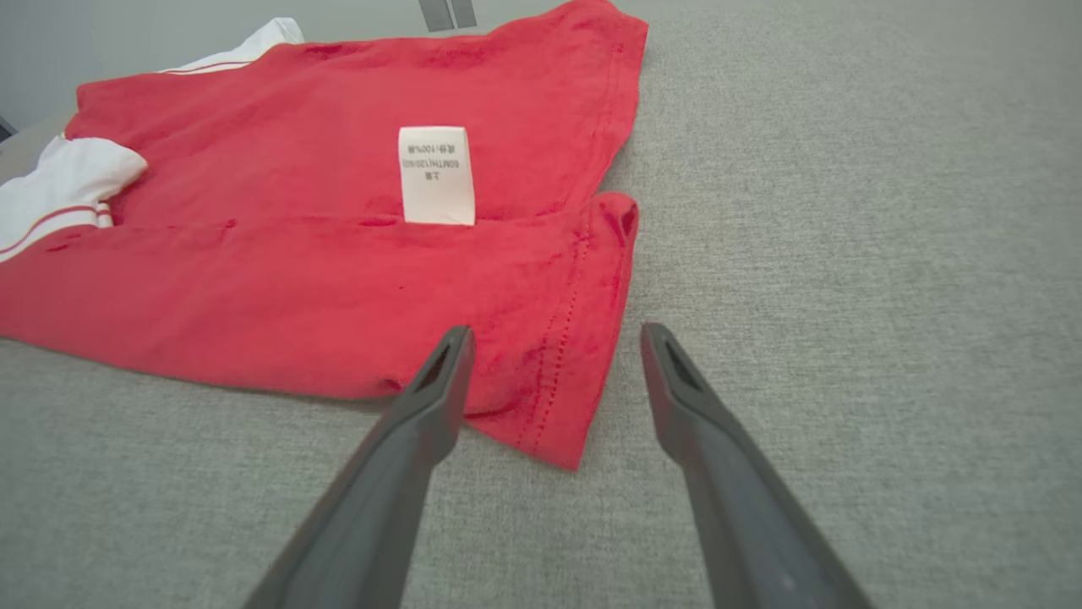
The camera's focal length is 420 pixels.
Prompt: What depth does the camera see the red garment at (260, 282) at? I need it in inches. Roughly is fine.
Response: Its depth is about 6 in.

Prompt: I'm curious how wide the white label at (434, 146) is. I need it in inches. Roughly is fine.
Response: About 1 in, judging by the image.

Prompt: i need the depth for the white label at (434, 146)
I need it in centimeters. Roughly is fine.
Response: I'd say 14 cm.

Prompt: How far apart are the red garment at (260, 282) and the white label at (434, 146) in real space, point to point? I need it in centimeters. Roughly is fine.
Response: About 9 cm.

